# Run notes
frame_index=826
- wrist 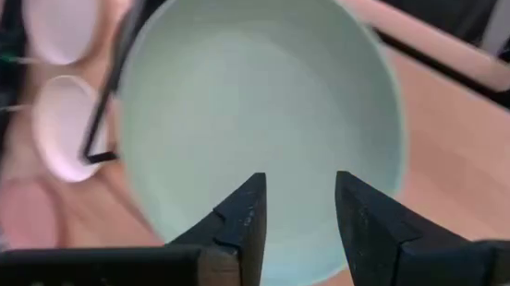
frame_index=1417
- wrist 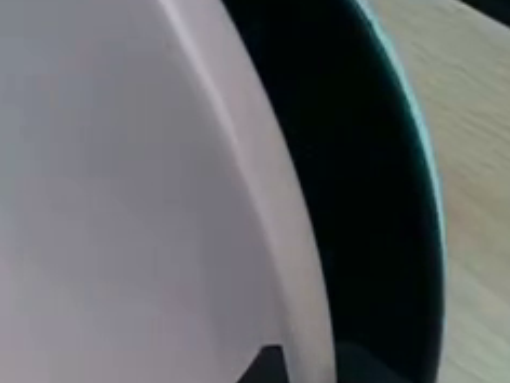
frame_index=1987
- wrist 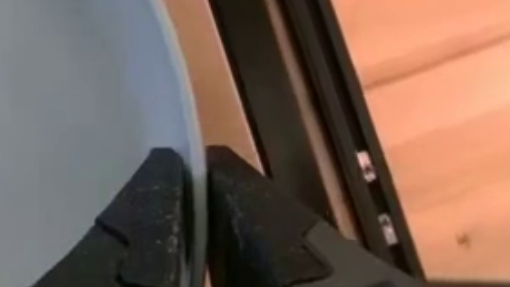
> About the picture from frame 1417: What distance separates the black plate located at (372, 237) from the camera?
12.8 centimetres
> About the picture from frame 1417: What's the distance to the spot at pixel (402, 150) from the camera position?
12.5 centimetres
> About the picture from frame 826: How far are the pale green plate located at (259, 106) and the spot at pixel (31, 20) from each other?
57.2 centimetres
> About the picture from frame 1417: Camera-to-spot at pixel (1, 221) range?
16.6 centimetres
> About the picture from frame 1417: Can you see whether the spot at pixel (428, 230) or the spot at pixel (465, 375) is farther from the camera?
the spot at pixel (465, 375)
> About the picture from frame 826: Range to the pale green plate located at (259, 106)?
21.0 centimetres
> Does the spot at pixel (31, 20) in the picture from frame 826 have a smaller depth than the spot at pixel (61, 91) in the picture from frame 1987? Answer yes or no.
no
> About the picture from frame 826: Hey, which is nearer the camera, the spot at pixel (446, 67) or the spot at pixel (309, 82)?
the spot at pixel (309, 82)
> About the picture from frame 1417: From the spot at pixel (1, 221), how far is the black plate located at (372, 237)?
9.0 centimetres
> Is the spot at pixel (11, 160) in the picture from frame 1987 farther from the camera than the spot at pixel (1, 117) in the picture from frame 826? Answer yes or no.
no
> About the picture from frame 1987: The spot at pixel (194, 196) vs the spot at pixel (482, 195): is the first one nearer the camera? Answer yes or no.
yes
